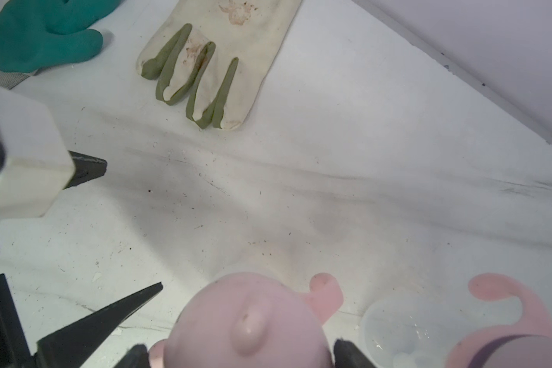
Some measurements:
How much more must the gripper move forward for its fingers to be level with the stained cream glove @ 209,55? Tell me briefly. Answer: Around 0.275 m to go.
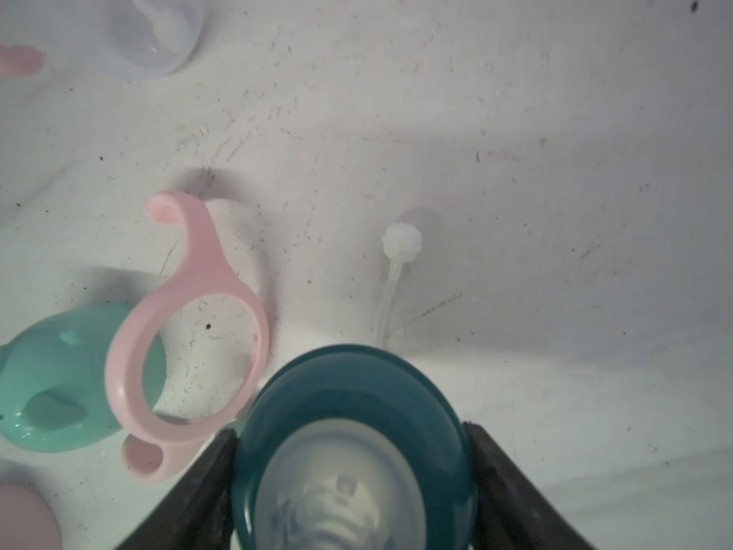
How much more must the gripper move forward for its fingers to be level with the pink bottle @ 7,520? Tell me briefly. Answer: Around 0.033 m to go.
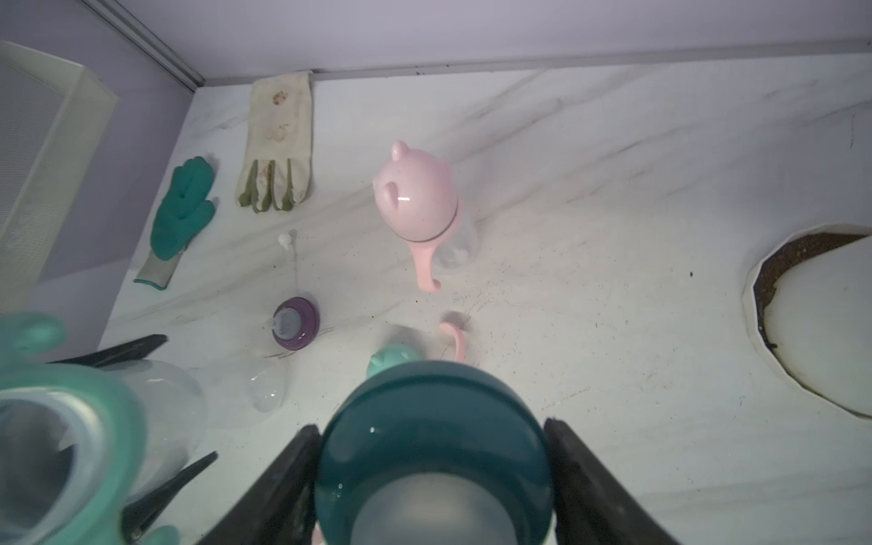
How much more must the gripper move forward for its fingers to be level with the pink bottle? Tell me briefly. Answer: Around 0.171 m to go.
